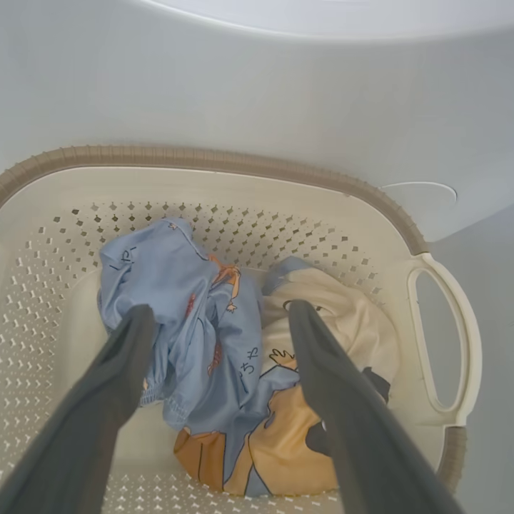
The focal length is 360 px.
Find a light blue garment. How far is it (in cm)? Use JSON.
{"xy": [160, 272], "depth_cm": 21.7}
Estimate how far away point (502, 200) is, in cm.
30.7
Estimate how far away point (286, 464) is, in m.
0.226
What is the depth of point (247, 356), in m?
0.247
